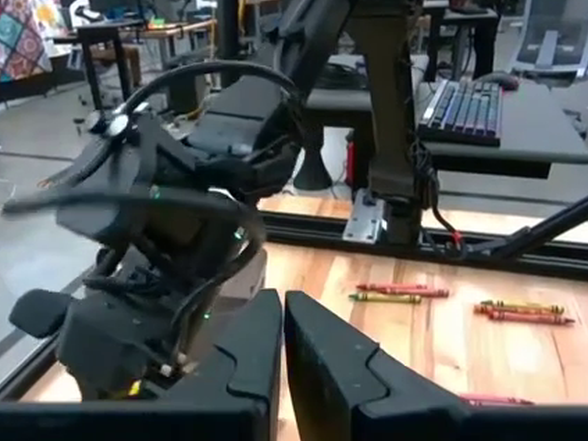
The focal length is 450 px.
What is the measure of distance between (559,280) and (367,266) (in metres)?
0.25

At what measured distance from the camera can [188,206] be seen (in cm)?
25.3

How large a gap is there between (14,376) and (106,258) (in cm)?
30.7

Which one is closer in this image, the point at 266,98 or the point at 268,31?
the point at 266,98

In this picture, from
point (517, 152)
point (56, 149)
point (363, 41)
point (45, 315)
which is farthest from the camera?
point (56, 149)

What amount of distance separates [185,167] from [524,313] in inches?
18.98

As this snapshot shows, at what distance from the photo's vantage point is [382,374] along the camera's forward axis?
6.7 centimetres

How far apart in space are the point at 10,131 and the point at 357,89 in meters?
4.52

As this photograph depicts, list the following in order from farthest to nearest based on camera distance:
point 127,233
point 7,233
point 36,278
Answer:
1. point 7,233
2. point 36,278
3. point 127,233

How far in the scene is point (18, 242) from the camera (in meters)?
2.42

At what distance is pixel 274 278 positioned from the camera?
648 mm

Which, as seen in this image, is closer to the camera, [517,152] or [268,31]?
[268,31]

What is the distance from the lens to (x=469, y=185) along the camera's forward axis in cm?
283.2

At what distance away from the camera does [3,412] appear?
3.2 cm

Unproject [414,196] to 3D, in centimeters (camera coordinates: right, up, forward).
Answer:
(16.1, 3.2, 63.4)

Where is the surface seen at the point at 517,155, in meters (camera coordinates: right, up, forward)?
(0.418, 0.123, 0.904)

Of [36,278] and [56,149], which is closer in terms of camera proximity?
[36,278]

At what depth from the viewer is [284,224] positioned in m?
0.76

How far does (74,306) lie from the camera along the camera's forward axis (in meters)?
0.24

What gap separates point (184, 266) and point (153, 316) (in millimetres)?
36

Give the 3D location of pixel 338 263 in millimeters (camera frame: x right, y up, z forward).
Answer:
(63, -64, 682)

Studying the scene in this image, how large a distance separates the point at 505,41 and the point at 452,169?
397.1 centimetres

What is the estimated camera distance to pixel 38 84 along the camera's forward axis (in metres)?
5.30
